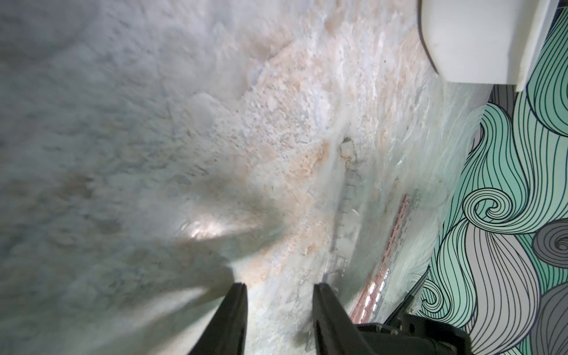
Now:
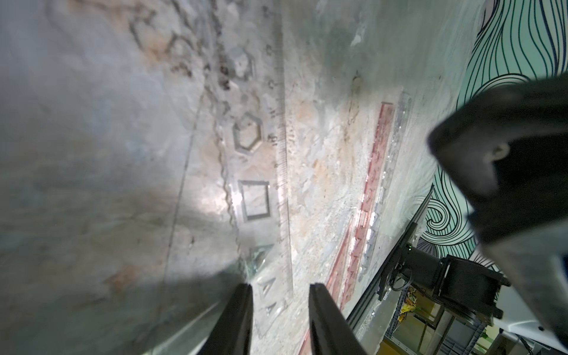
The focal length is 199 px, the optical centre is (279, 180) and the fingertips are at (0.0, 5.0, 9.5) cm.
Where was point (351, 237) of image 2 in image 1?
[373, 280]
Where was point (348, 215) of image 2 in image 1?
[375, 262]
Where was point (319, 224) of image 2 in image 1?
[362, 260]
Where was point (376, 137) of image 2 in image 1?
[399, 213]
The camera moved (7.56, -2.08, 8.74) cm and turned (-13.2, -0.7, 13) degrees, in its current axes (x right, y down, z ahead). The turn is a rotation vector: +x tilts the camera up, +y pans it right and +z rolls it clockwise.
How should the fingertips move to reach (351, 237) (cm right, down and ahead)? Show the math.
In image 1: (373, 280)
Lens distortion: small
With the camera's turn undone = (373, 280) rotated by (13.2, 0.7, -13) degrees = (383, 207)
Disparity in x = 383 − 351 = 32 px
Pixels from centre = 383 − 279 = 104 px
Depth = (focal length × move right − pixels from centre × move ahead) / disparity = (199 × 7.56 − 104 × 8.74) / 32 = (1504.44 − 908.96) / 32 = 595.48 / 32 = 18.6 cm
Right of the camera ≈ 6.7 cm
Down from the camera ≈ 4.9 cm
From the fingertips = (right, down, depth) − fingertips = (6.7, 4.9, 18.6) − (0.0, 5.0, 9.5) = (6.7, -0.1, 9.1) cm
Between the fingers? no
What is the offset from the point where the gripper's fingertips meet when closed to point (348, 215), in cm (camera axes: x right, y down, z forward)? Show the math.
In image 1: (375, 262)
Lens distortion: small
With the camera's turn undone = (375, 262) rotated by (13.2, 0.7, -13) degrees = (383, 191)
Disparity in x = 383 − 348 = 35 px
Pixels from centre = 383 − 279 = 104 px
Depth = (focal length × move right − pixels from centre × move ahead) / disparity = (199 × 7.56 − 104 × 8.74) / 35 = (1504.44 − 908.96) / 35 = 595.48 / 35 = 17.0 cm
Right of the camera ≈ 5.8 cm
Down from the camera ≈ 2.8 cm
From the fingertips = (right, down, depth) − fingertips = (5.8, 2.8, 17.0) − (0.0, 5.0, 9.5) = (5.8, -2.2, 7.5) cm
Between the fingers? no
